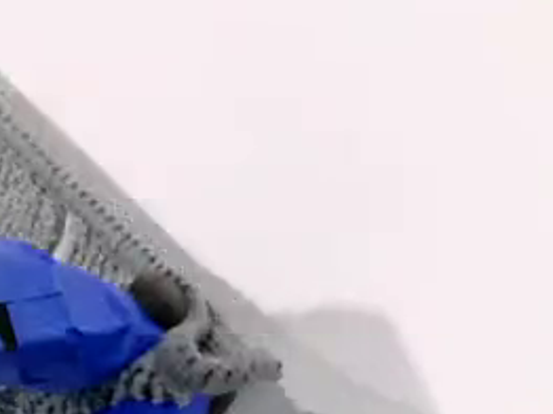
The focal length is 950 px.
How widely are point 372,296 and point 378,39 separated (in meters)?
0.04

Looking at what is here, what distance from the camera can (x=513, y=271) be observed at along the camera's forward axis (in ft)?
0.40

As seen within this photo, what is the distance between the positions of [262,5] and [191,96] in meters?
0.02

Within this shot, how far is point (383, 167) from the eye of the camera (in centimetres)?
12.7

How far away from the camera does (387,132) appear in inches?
4.97

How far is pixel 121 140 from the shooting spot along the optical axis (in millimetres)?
147

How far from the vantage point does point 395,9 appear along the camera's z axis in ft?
0.40

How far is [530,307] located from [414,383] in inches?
0.77

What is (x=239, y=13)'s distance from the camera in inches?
5.28

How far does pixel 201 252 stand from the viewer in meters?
0.14

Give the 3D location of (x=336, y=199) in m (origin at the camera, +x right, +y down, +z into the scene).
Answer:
(0.008, -0.001, 0.131)

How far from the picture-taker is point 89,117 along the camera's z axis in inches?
5.89

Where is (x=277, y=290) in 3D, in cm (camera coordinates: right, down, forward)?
(0.0, 1.2, 13.7)

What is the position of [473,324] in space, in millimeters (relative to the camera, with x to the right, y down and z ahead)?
(26, 15, 125)

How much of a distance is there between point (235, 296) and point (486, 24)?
5.2 cm

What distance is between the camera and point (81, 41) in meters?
0.15

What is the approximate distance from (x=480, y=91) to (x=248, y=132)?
34 mm

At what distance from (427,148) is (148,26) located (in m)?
0.05
